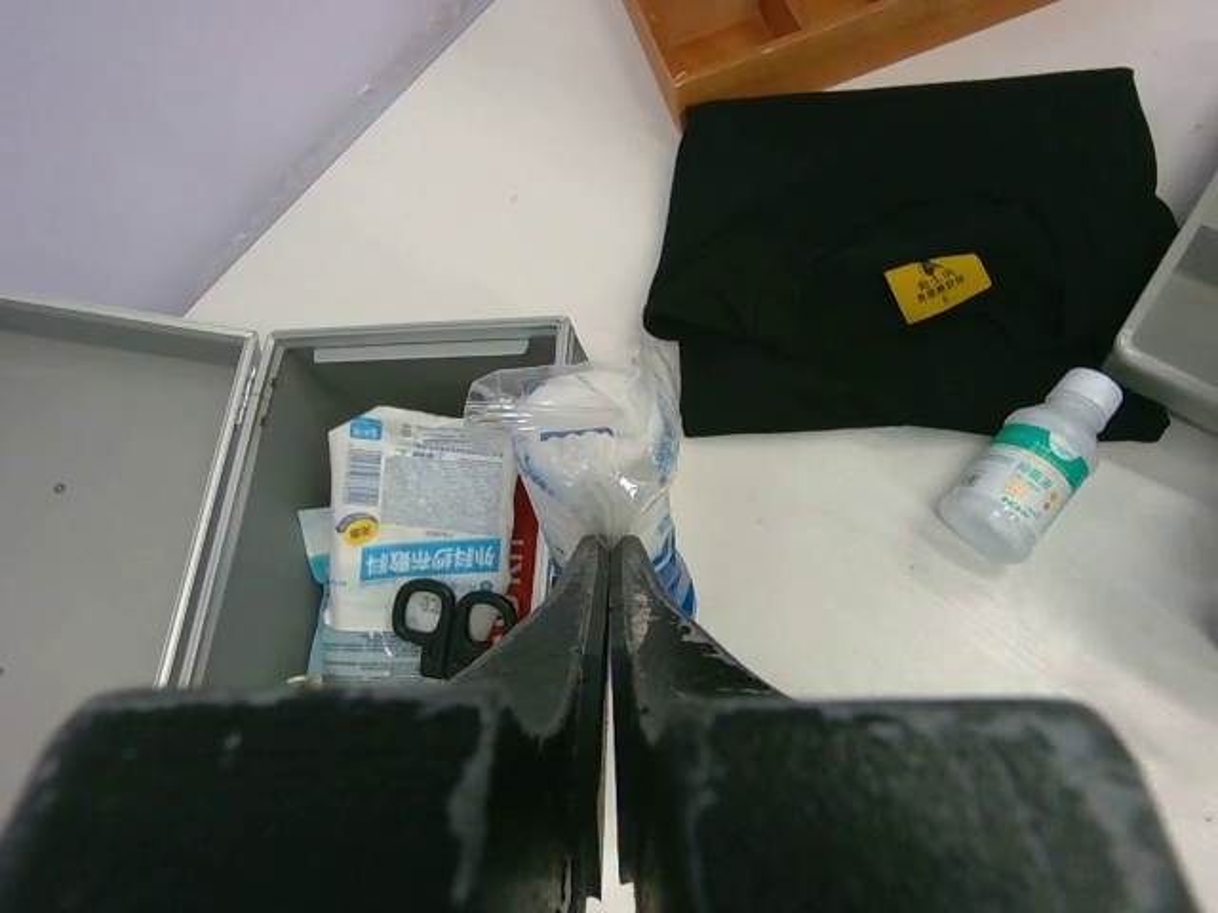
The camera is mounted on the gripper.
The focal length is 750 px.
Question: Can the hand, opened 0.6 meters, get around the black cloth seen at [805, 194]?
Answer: yes

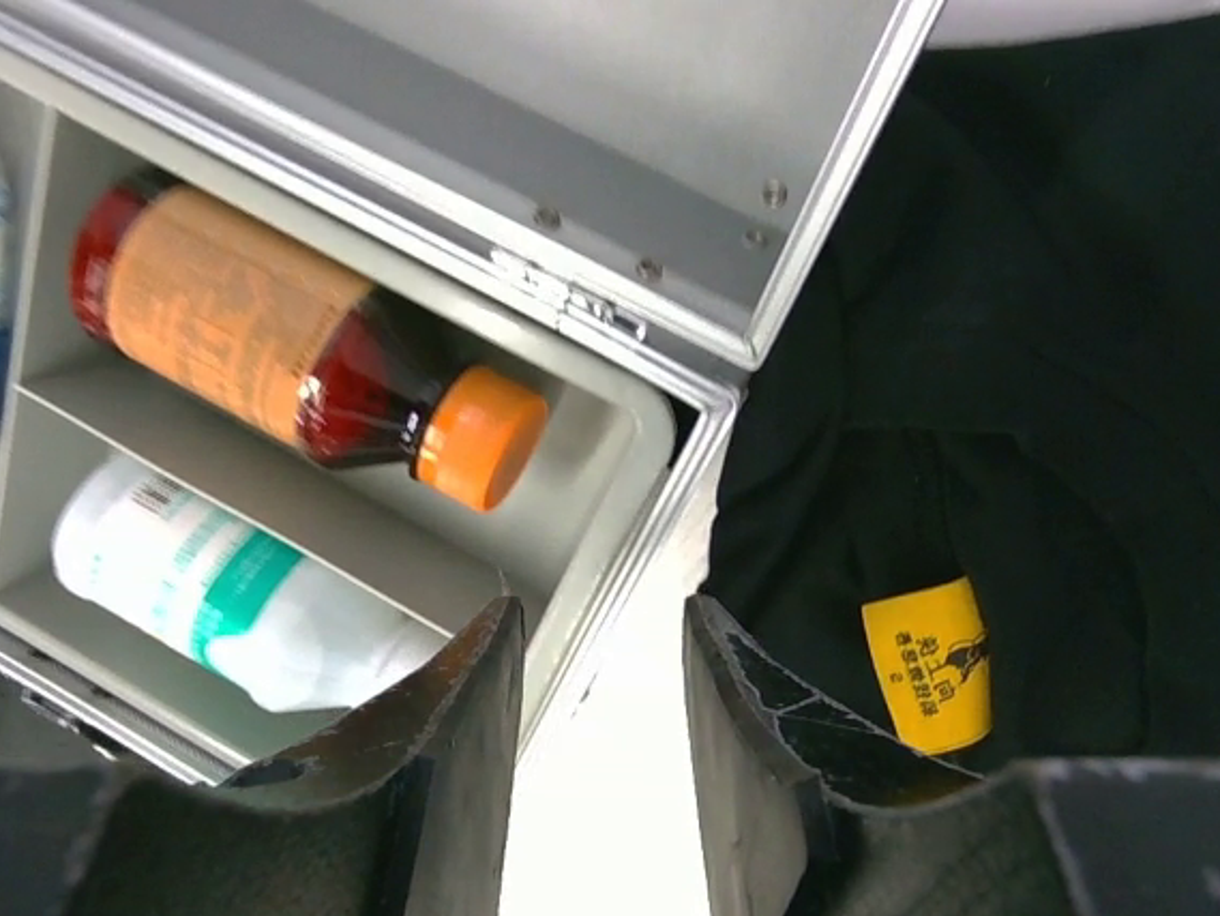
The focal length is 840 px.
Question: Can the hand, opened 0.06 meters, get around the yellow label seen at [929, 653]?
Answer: yes

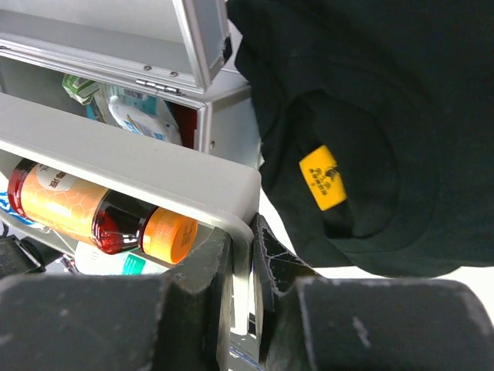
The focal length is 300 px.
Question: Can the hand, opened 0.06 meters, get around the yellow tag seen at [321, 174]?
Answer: yes

